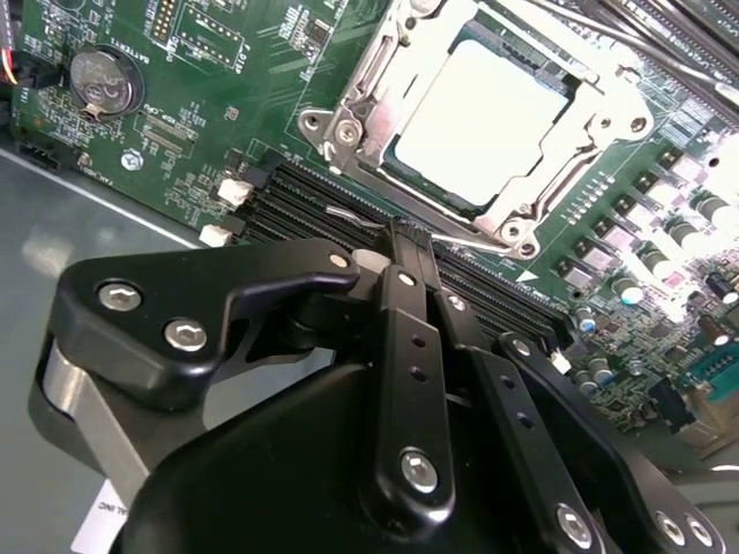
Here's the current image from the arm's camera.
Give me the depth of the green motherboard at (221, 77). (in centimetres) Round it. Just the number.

15

